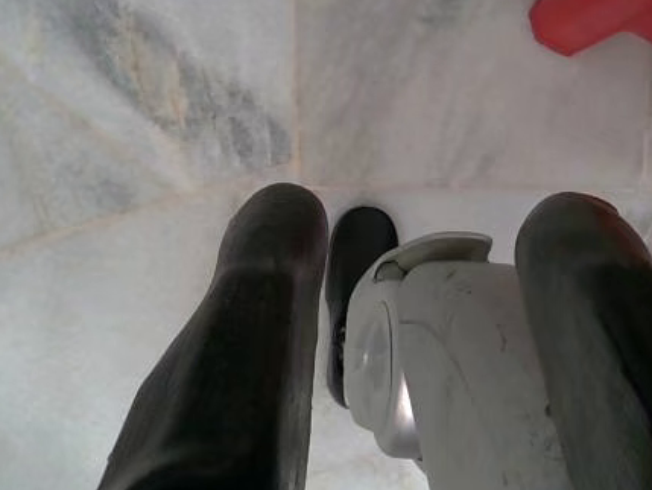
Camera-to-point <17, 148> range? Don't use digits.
Sixty-three centimetres.

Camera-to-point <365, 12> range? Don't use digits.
Sixty-two centimetres.

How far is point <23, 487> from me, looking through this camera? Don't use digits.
Sixty-five centimetres.

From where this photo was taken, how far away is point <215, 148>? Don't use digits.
Sixty-three centimetres.

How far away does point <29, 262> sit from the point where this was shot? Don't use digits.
Sixty-four centimetres.

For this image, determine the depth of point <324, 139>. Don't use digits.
Sixty-two centimetres.

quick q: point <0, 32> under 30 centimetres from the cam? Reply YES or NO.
NO.

